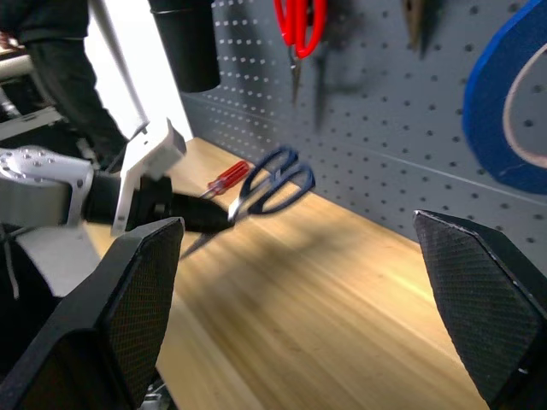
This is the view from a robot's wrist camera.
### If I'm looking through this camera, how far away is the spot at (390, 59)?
Roughly 11.6 inches from the viewpoint.

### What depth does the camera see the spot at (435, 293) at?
Approximately 3.7 inches.

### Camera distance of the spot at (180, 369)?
The spot at (180, 369) sits about 12.7 inches away.

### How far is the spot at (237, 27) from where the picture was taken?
Maybe 17.8 inches.

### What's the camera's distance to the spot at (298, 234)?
17.3 inches, roughly.

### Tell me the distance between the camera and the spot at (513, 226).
Approximately 11.1 inches.

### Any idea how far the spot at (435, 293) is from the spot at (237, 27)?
approx 17.8 inches

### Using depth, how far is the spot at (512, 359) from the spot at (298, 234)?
They're about 14.8 inches apart.

